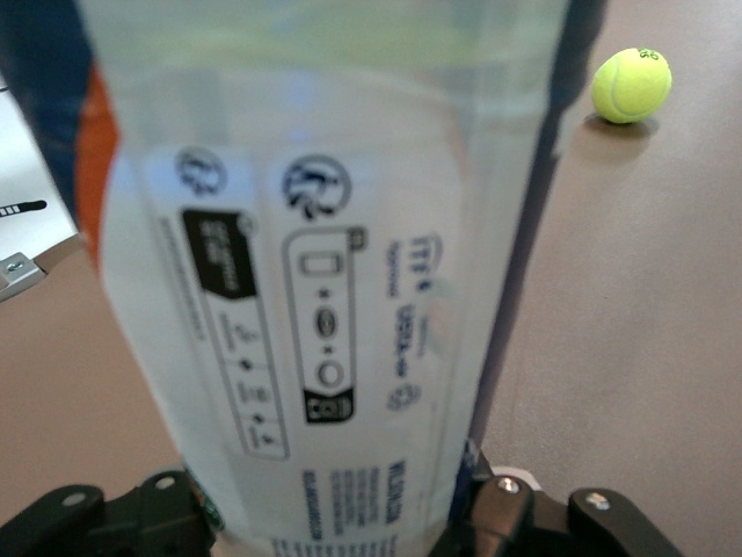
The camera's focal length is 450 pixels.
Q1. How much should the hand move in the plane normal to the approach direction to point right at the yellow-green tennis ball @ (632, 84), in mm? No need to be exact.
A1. right by 240, then up by 219

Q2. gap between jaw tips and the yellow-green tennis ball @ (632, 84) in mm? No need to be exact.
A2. 412

